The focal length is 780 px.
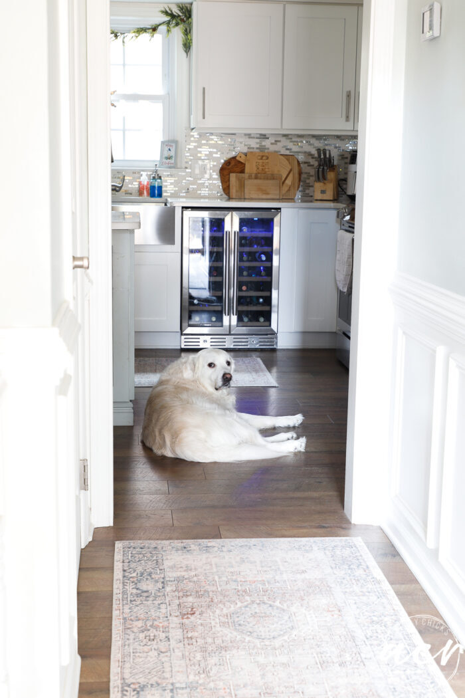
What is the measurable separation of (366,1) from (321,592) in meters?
1.98

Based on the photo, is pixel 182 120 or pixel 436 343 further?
pixel 182 120

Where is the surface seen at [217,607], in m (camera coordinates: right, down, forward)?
(-0.04, 0.75, 2.29)

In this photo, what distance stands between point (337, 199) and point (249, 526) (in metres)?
4.00

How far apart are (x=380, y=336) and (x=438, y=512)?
73 centimetres

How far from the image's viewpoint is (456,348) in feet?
7.18

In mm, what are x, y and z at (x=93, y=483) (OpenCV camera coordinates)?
(-496, 482, 2812)

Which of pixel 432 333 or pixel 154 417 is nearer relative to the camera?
pixel 432 333

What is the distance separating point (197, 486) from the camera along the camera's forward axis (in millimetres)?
3250

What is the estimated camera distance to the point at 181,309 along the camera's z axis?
5.79 meters

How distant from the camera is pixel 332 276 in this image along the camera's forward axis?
590 centimetres

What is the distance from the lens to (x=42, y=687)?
1.51 metres

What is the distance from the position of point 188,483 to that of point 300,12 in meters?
4.03

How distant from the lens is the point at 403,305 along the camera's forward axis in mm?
2648

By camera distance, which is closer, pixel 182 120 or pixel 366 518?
pixel 366 518

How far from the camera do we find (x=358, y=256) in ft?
9.27

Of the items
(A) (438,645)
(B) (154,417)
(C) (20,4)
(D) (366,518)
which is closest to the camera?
(C) (20,4)

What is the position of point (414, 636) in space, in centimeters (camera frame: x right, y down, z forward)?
(50, 79, 215)

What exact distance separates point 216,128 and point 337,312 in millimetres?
1687

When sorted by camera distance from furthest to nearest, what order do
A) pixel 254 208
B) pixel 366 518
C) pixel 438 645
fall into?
1. pixel 254 208
2. pixel 366 518
3. pixel 438 645

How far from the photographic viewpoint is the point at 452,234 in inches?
88.0

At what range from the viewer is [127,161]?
253 inches

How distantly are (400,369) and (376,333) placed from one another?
186 millimetres
